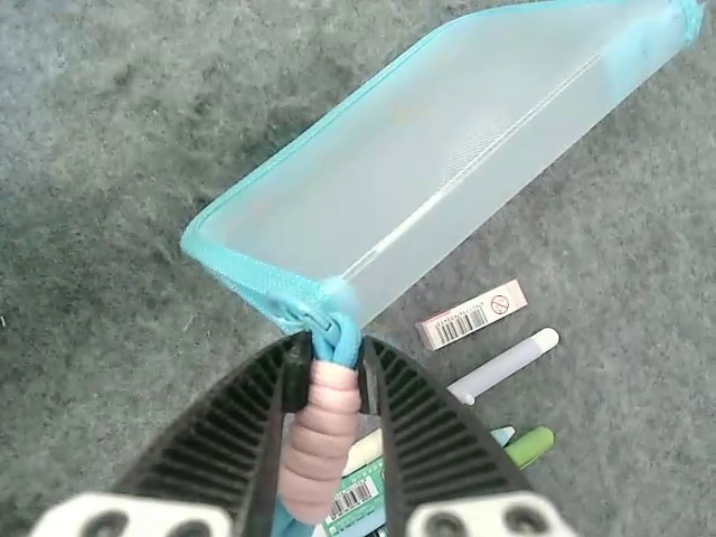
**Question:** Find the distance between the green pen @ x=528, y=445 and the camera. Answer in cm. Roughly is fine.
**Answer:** 28 cm

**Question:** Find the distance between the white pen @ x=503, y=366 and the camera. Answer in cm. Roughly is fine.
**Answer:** 27 cm

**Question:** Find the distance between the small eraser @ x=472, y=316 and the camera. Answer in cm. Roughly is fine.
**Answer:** 27 cm

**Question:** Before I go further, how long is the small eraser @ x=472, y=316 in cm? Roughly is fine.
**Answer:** 6 cm

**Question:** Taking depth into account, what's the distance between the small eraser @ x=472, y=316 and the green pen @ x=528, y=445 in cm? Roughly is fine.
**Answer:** 8 cm

